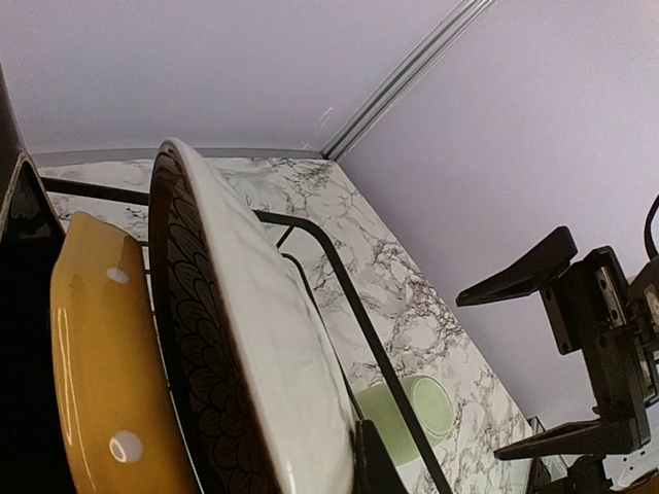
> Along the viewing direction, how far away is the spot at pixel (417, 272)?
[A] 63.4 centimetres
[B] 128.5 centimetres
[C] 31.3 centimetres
A
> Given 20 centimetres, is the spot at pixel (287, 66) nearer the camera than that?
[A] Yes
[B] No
B
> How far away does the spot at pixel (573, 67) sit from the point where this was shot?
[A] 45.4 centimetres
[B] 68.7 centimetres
A
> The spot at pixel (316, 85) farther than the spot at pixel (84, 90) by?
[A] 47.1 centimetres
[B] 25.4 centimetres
B
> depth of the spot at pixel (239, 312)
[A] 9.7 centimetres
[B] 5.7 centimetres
B
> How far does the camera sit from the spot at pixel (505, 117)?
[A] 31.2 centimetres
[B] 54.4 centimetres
B
